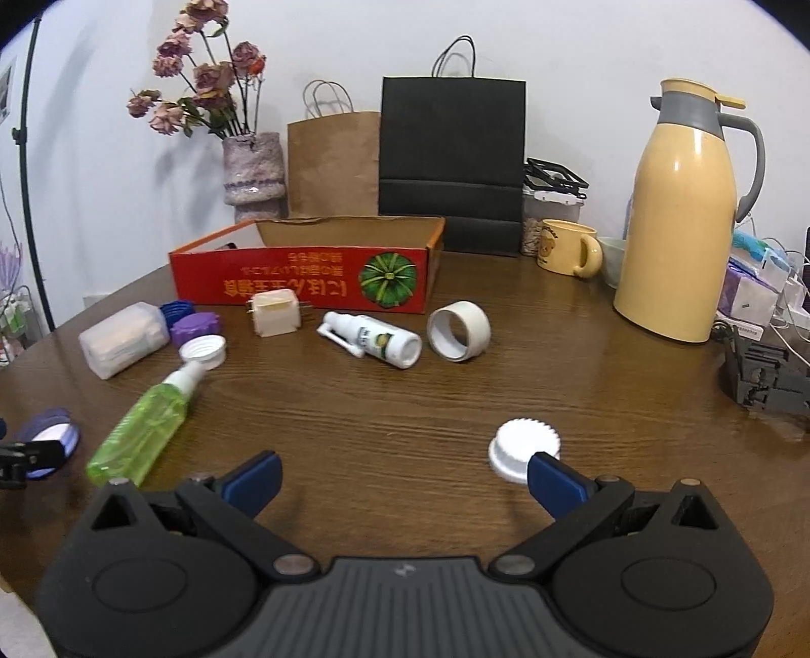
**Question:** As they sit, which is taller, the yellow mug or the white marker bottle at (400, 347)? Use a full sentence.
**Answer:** Of the yellow mug and the white marker bottle at (400, 347), the yellow mug is taller.

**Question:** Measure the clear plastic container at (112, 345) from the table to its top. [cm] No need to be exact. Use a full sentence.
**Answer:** In this pose, the height of the clear plastic container at (112, 345) is 4cm.

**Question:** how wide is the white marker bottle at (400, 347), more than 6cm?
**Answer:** no

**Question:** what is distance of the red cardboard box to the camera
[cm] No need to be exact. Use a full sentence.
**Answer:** Relative to the camera, the red cardboard box sits at a depth of 37cm.

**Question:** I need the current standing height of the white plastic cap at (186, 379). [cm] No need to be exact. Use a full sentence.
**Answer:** As it sits, the white plastic cap at (186, 379) is 3cm tall.

